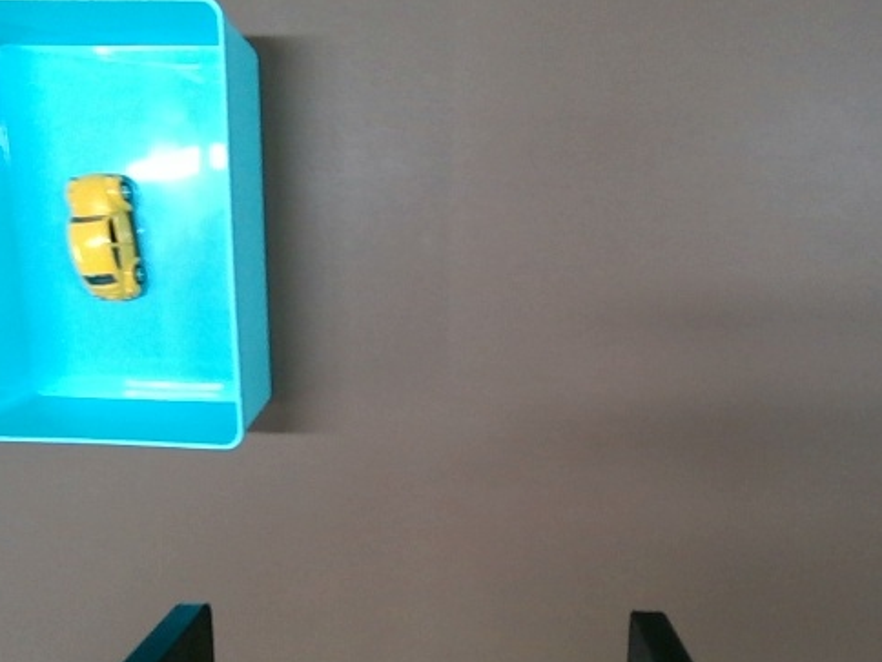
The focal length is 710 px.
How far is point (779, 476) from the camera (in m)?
0.633
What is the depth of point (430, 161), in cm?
58.5
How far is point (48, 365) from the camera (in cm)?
64.0
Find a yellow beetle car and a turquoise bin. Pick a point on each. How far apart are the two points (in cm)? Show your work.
Yellow beetle car: at (102, 239), depth ≈ 57.5 cm
Turquoise bin: at (20, 93), depth ≈ 58.8 cm
Offset in the image plane ≈ 14.7 cm
Depth offset = 58.8 − 57.5 = 1.3 cm
Total distance = √(offset in the image plane² + depth offset²) = √(14.7² + 1.3²) = 14.8 cm
